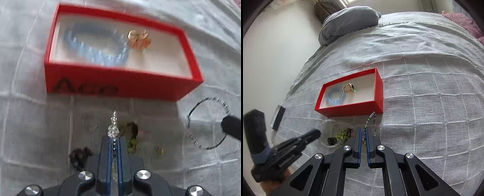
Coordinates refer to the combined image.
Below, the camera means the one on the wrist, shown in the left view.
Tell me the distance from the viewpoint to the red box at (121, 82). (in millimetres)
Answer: 165 mm, roughly.
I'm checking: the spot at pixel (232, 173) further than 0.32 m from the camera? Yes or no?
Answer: no
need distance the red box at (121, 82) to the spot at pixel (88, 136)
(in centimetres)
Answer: Approximately 6.3 cm.
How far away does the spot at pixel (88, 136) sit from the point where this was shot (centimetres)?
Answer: The camera is 16.9 cm from the spot at pixel (88, 136).
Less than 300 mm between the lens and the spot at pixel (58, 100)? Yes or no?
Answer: yes
